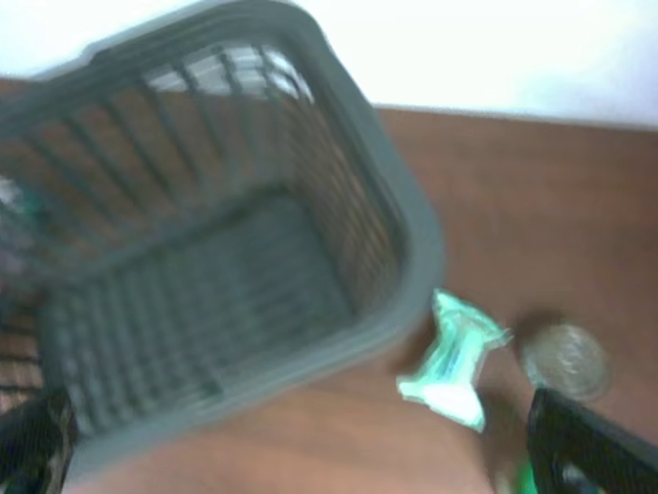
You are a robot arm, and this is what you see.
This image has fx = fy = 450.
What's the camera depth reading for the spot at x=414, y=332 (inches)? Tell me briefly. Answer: Roughly 20.8 inches from the viewpoint.
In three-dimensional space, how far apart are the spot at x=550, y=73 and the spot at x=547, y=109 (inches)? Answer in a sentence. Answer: It's about 2.6 inches.
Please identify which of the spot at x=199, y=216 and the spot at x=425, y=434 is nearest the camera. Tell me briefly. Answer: The spot at x=425, y=434, by the look of it.
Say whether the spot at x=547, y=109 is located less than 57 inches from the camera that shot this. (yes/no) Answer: Yes.
